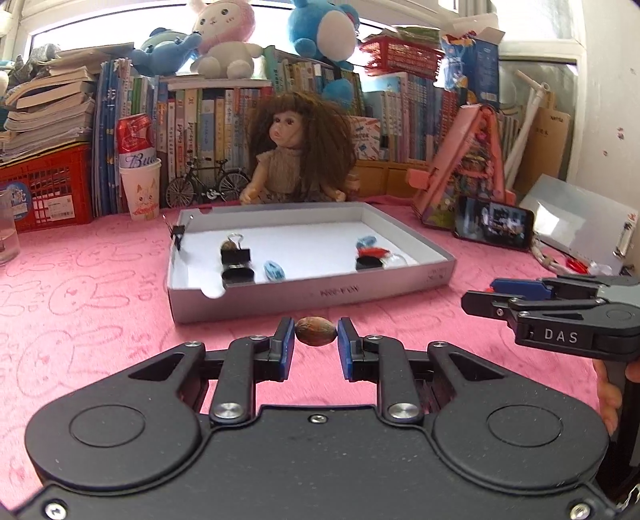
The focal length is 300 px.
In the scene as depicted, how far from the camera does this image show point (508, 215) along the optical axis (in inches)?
18.41

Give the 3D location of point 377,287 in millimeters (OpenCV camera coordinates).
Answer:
(58, 34, 287)

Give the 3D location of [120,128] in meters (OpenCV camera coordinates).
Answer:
(-0.319, -0.199, 0.373)

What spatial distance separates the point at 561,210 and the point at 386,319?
24.40 inches

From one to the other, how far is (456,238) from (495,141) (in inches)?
7.74

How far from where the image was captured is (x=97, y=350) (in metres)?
0.180

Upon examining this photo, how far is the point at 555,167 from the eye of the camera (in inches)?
23.80

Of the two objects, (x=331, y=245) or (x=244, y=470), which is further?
(x=331, y=245)

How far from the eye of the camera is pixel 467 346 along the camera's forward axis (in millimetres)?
234

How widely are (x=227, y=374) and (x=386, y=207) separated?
2.004ft

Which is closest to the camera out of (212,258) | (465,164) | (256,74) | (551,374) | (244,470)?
(244,470)

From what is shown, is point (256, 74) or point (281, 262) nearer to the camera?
point (281, 262)

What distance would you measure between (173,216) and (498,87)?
0.918 meters

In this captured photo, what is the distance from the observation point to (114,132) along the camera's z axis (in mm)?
415

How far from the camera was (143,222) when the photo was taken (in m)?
0.446

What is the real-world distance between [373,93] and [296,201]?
1.127 ft

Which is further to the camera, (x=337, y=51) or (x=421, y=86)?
(x=421, y=86)

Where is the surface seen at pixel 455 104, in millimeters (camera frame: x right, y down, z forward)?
(379, -408, 688)

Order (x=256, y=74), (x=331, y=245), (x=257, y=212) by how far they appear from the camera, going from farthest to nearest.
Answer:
(x=256, y=74) > (x=257, y=212) > (x=331, y=245)

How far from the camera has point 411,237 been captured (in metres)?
0.397

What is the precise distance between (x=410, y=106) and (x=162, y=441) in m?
0.770

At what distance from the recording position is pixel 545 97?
59.6cm

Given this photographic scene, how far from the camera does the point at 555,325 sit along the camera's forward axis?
0.393 ft
